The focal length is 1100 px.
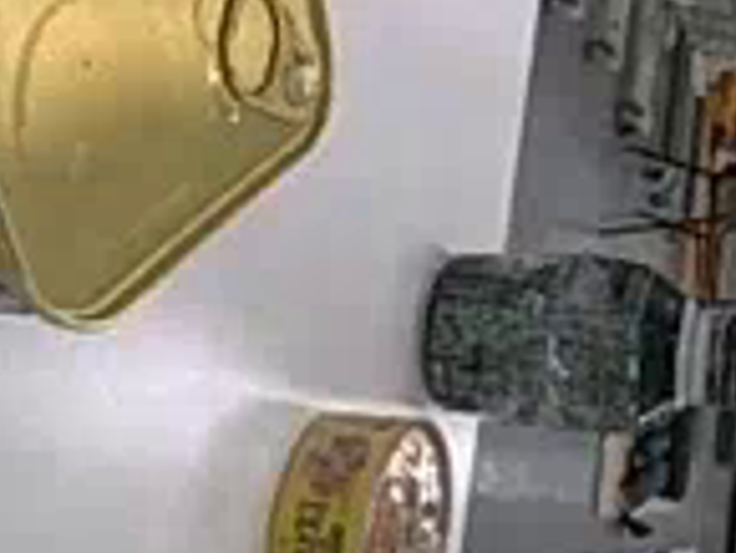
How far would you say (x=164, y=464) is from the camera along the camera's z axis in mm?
284

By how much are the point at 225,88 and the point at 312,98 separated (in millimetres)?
31

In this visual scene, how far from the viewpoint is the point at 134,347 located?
0.885ft

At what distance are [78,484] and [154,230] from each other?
0.281 ft

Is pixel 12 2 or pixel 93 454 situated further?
pixel 93 454

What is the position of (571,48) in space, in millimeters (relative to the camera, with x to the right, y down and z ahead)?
(659, -736, 3515)

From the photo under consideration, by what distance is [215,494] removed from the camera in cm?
30.6

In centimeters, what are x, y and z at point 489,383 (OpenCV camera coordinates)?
(4.7, 4.1, 41.9)

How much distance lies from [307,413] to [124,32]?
0.615 ft

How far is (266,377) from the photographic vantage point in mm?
326

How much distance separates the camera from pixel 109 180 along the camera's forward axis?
0.597 feet

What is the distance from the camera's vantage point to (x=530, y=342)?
407mm

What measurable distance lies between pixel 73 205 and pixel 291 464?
0.591 feet

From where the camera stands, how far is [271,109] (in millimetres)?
224

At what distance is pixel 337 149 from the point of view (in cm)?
35.9

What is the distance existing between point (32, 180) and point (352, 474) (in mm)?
186

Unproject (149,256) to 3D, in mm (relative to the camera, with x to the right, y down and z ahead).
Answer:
(-35, -3, 193)

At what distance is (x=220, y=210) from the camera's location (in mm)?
210
